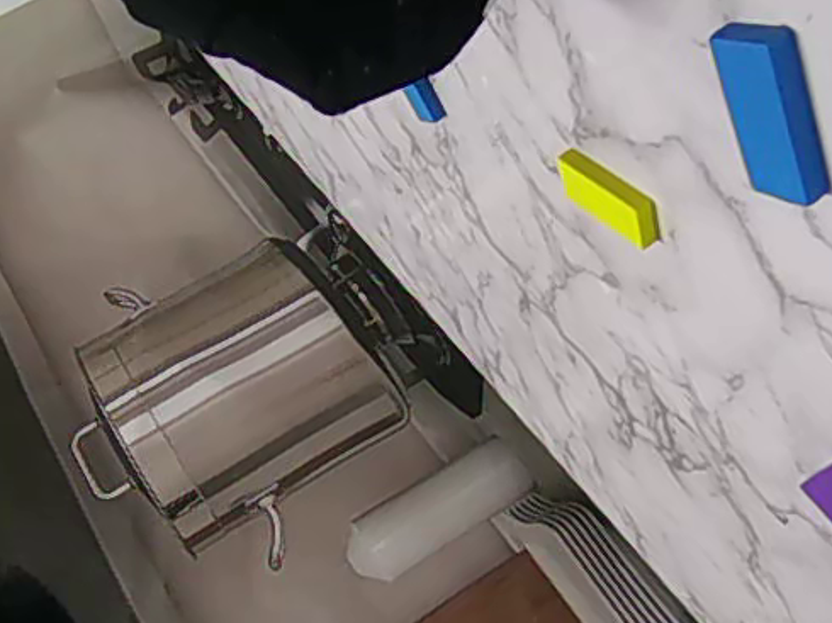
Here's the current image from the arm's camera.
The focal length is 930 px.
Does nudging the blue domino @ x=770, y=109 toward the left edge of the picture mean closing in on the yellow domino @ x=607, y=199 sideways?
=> yes
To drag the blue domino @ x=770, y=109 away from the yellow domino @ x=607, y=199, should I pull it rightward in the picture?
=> yes
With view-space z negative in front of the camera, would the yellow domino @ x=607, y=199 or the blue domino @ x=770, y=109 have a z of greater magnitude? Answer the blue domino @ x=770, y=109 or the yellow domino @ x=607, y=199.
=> the yellow domino
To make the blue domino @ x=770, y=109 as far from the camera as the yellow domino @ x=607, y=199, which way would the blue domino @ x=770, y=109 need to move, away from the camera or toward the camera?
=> away from the camera
